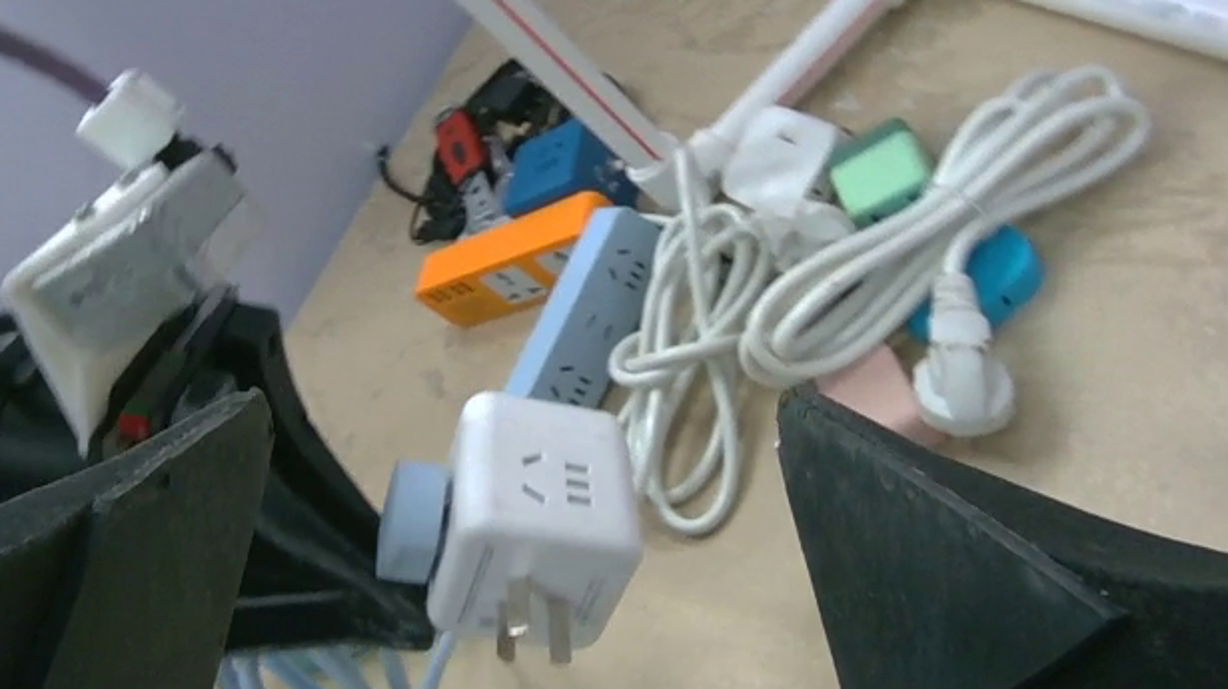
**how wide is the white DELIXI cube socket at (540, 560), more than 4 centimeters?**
Yes

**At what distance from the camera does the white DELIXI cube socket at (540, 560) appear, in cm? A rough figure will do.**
Around 25 centimeters

